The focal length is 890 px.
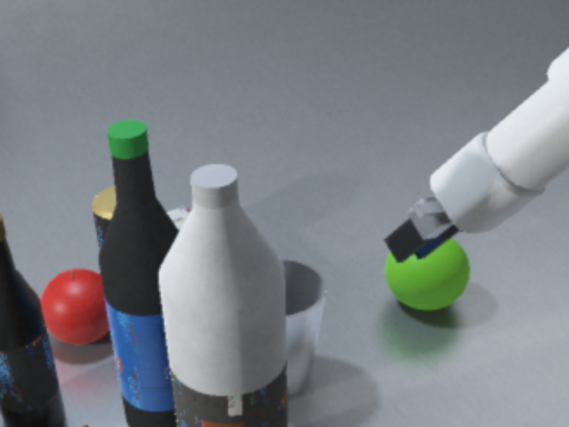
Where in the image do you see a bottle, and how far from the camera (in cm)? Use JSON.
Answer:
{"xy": [227, 353], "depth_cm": 60.8}

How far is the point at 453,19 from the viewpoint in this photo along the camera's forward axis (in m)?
1.59

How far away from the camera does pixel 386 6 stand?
1664 mm

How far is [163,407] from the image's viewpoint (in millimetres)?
771

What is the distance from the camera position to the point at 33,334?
738 mm

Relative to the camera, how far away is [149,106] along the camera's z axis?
1.37 meters

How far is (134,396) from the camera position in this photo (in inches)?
30.36
